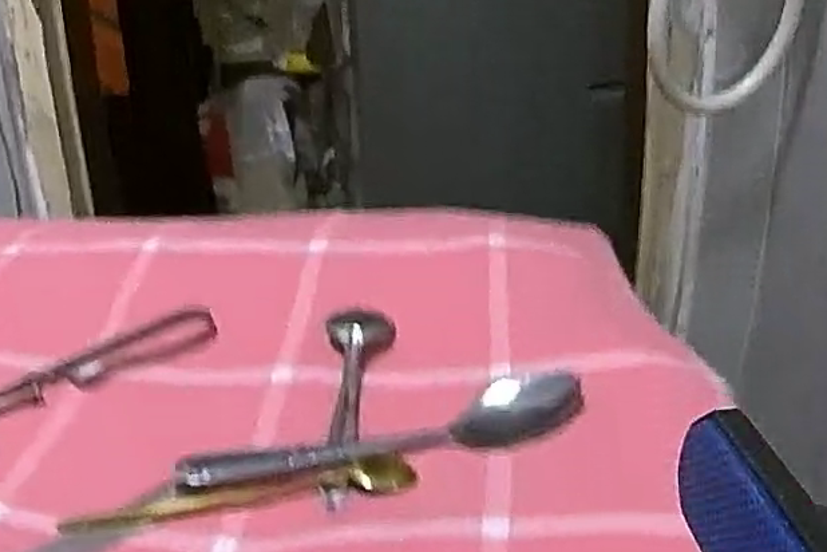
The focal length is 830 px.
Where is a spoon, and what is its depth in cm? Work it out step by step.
Location: (509, 413)
Opposite edges: (201, 490), (581, 391)
Apparent span = √((581 - 201)² + (490 - 391)²) = 393 px
Physical span ≈ 16.1 cm
Distance from the camera = focal length · physical span / apparent span = 830 · 16.1 / 393 = 34.0 cm
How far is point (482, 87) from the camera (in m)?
1.211
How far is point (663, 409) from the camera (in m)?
0.320
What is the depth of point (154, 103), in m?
1.667
